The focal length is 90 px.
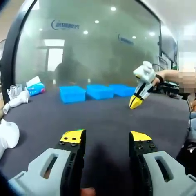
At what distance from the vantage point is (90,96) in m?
0.503

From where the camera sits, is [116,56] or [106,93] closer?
[106,93]

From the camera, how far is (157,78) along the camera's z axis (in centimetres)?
29.1

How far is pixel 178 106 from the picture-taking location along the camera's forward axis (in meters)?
0.364

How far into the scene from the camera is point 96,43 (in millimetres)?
638

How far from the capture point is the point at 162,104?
0.397m

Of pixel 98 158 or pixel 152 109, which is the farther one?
pixel 152 109

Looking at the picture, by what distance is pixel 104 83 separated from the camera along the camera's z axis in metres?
0.793

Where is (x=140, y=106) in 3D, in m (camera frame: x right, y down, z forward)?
(0.198, 0.042, 0.369)

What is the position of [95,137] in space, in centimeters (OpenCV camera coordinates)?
(-0.8, 9.0, 18.5)

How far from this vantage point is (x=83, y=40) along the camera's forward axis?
0.581 m

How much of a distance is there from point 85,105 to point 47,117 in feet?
0.564

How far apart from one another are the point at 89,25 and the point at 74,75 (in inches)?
18.32

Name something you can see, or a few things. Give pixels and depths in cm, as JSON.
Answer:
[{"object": "bare forearm", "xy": [175, 76], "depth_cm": 24.6}]

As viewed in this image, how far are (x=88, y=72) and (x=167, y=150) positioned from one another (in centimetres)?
70.3

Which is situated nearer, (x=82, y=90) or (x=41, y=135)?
(x=41, y=135)

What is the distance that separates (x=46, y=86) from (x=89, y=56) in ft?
1.370

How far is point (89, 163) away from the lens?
0.116 m
